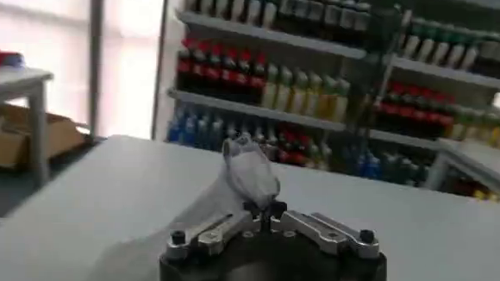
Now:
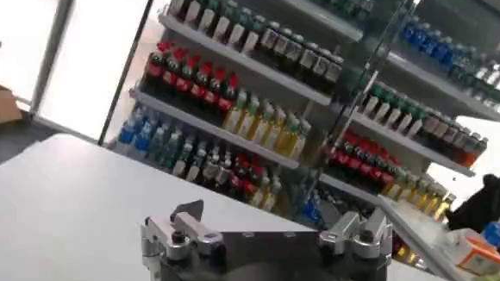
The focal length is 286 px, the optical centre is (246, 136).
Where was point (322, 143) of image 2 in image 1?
[364, 99]
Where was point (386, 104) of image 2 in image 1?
[429, 41]
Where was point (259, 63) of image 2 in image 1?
[282, 33]
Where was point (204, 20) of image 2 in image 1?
[219, 5]
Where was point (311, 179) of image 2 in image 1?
[361, 138]
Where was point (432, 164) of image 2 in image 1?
[498, 93]
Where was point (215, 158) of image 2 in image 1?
[260, 137]
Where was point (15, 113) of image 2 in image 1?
[78, 137]
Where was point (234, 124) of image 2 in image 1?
[270, 100]
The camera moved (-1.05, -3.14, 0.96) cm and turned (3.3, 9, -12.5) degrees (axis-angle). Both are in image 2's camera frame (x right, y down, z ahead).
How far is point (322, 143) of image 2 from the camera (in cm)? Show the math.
In image 1: (364, 99)
Lens distortion: small
Corrected for the turn = (364, 99) rotated by (-3.3, -9, 12.5) degrees = (317, 137)
Shift in y = 137 - 143 = -6 px, too small to triangulate
Estimated depth: about 134.4 cm
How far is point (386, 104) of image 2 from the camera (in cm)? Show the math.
In image 1: (429, 41)
Lens distortion: small
Corrected for the turn = (429, 41) rotated by (-3.3, -9, 12.5) degrees = (382, 99)
Shift in y = 99 - 104 = -5 px, too small to triangulate
Estimated depth: about 146.0 cm
